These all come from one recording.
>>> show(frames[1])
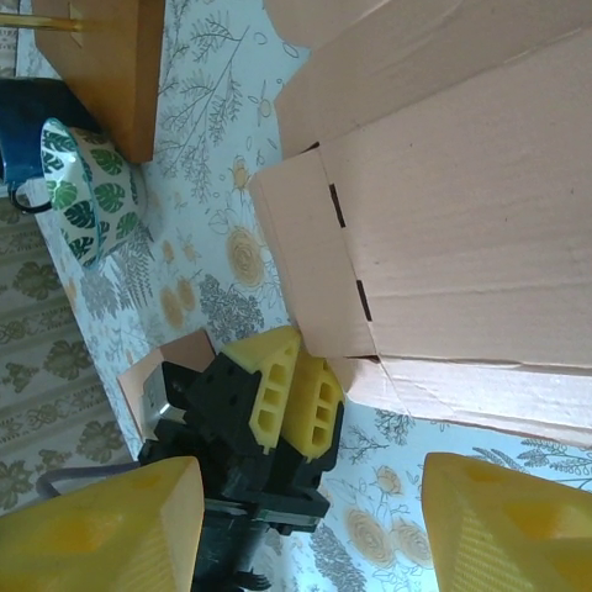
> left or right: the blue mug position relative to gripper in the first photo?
Left
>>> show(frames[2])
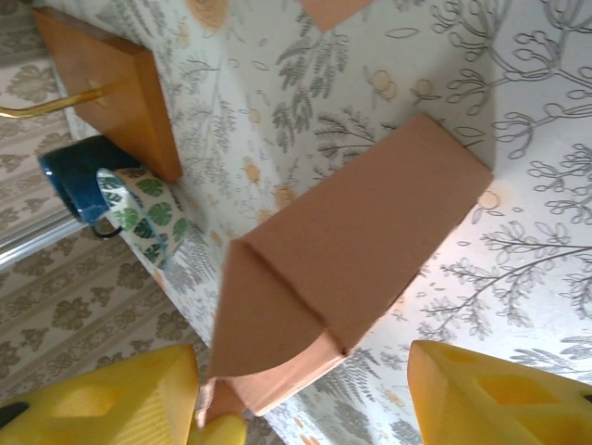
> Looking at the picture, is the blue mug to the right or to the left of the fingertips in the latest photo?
Left
